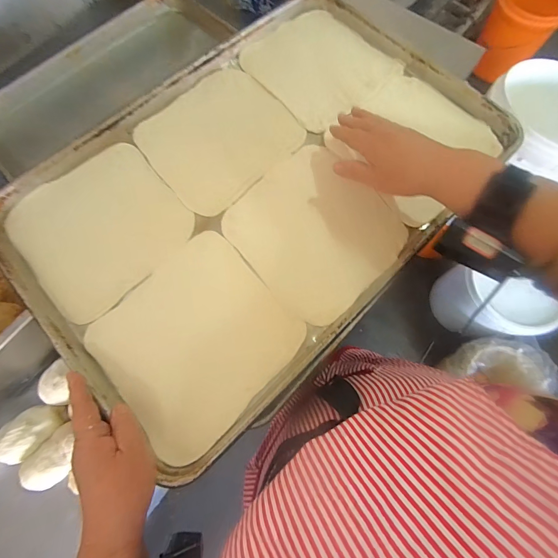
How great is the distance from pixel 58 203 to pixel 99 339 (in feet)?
0.612

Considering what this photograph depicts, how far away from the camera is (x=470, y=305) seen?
983 mm

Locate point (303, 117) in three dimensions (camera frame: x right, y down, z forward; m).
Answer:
(0.035, -0.231, 0.436)

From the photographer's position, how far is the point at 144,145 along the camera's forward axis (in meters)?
0.434

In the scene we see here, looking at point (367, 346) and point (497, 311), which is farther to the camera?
point (367, 346)

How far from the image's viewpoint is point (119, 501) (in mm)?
285

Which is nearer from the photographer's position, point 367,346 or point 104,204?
point 104,204

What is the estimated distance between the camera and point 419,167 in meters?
0.301

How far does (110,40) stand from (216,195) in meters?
0.374

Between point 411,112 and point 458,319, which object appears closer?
point 411,112

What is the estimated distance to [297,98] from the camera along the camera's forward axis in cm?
44.2

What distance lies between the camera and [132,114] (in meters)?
0.431

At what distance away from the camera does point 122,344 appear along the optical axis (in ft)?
1.215

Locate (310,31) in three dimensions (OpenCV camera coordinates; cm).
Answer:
(5.0, -39.4, 47.9)

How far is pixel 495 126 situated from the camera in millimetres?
424

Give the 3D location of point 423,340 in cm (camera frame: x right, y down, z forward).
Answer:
(56.8, 23.4, 126.9)

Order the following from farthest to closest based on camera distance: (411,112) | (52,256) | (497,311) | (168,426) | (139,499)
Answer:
(497,311), (411,112), (52,256), (168,426), (139,499)

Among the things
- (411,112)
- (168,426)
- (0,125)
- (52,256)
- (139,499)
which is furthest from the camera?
(0,125)

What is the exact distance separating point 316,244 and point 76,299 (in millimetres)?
289

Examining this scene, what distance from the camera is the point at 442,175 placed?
11.57 inches

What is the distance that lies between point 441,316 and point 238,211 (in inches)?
42.96

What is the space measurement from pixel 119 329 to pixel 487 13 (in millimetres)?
2140

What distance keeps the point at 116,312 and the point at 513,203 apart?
0.418m
